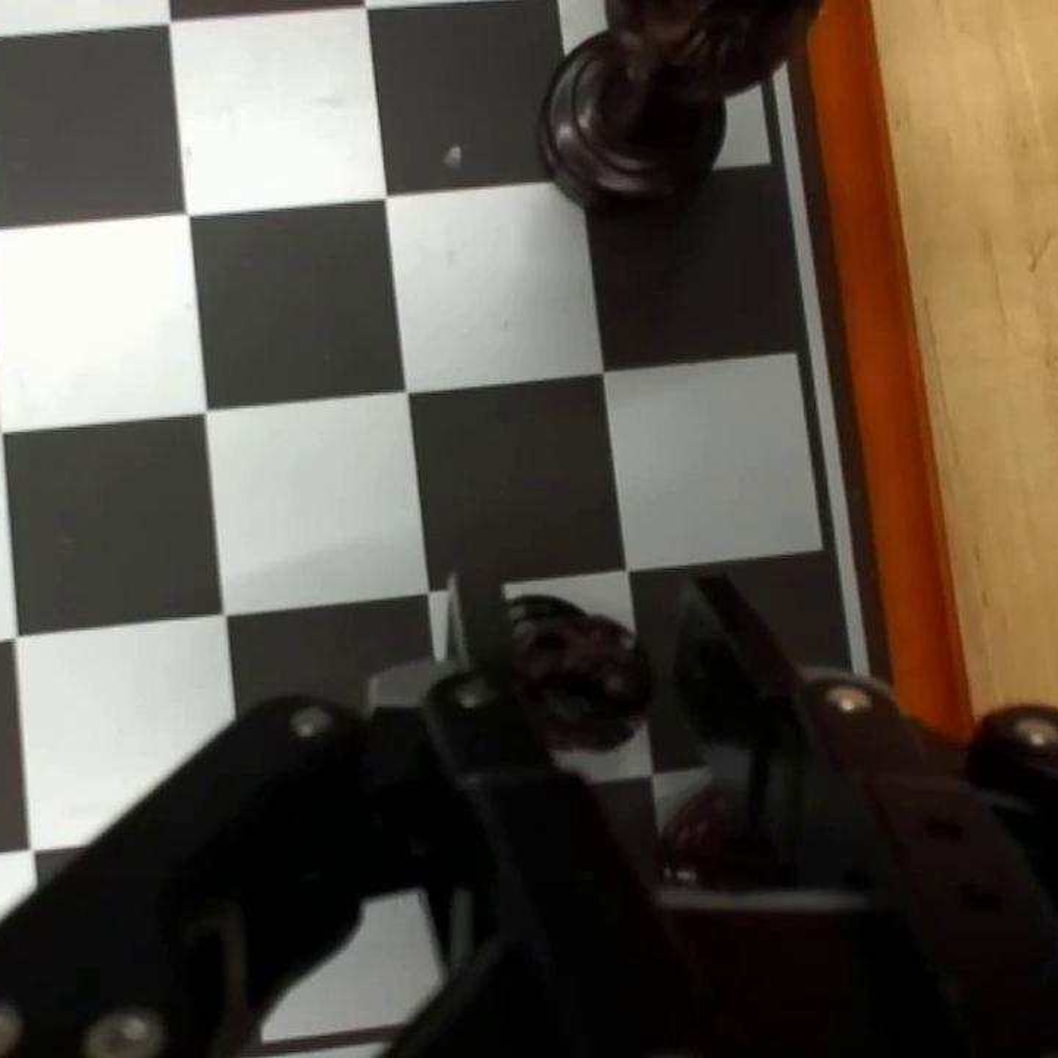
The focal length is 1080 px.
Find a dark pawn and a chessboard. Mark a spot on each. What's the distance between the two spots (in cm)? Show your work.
Dark pawn: at (585, 673), depth ≈ 15.9 cm
Chessboard: at (56, 332), depth ≈ 21.1 cm
Offset across the image ≈ 11.2 cm
Depth offset = 21.1 − 15.9 = 5.2 cm
Straight-line distance = √(offset across the image² + depth offset²) = √(11.2² + 5.2²) = 12.3 cm
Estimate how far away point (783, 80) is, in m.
0.223
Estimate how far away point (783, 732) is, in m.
0.130
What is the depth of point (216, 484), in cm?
21.1
